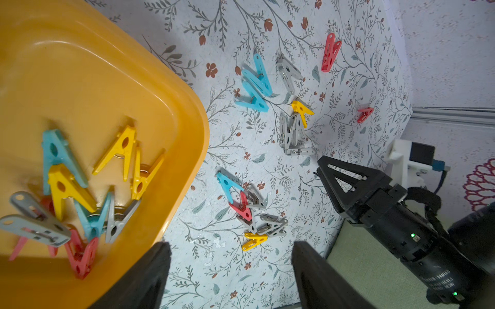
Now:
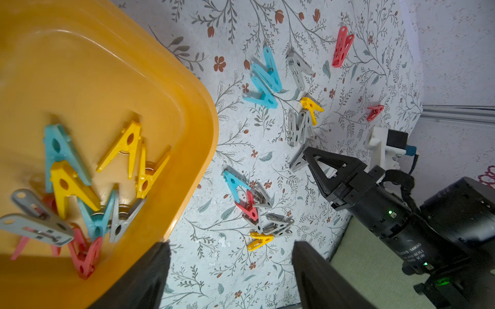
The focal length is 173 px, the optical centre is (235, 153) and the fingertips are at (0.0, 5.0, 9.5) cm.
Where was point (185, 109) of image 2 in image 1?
[178, 114]
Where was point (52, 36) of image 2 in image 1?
[50, 47]
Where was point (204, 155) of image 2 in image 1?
[195, 158]
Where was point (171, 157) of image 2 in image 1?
[165, 160]
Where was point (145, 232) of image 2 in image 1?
[140, 232]
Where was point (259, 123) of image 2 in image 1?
[251, 126]
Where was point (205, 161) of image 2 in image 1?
[196, 164]
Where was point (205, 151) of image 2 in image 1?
[196, 154]
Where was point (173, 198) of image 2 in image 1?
[166, 200]
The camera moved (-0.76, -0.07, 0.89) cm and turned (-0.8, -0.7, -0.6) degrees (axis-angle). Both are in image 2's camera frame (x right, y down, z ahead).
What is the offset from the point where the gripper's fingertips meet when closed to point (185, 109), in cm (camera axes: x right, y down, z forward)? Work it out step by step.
In image 1: (178, 114)
Lens distortion: small
With the camera's turn undone = (178, 114) rotated by (0.8, 0.7, 0.6) degrees = (181, 111)
Shift in x = 181 − 185 = -4 px, too small to triangulate
Depth by eye ≈ 19.0 cm
Right of the camera ≈ -5.5 cm
Down from the camera ≈ -4.6 cm
From the fingertips = (right, down, depth) − fingertips = (-5.5, -4.6, 19.0) − (0.0, 5.0, 9.5) = (-5.5, -9.6, 9.5) cm
Between the fingers? no
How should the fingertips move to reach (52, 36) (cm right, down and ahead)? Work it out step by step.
In image 1: (50, 47)
Lens distortion: small
With the camera's turn undone = (50, 47) rotated by (0.8, 0.7, 0.6) degrees = (54, 43)
Shift in y = 43 − 36 = 7 px, too small to triangulate
Depth by eye ≈ 13.0 cm
Right of the camera ≈ -13.8 cm
Down from the camera ≈ -8.3 cm
From the fingertips = (right, down, depth) − fingertips = (-13.8, -8.3, 13.0) − (0.0, 5.0, 9.5) = (-13.8, -13.3, 3.5) cm
Between the fingers? no
